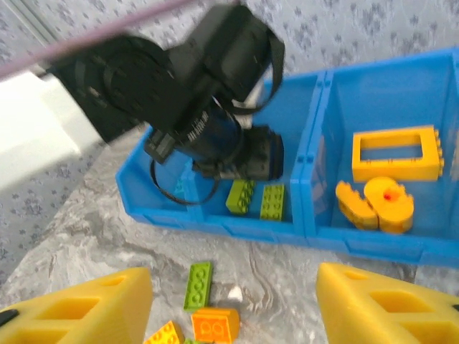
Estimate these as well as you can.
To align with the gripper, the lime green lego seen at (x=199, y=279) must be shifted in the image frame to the right.
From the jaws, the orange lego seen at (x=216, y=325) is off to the left as seen in the photo.
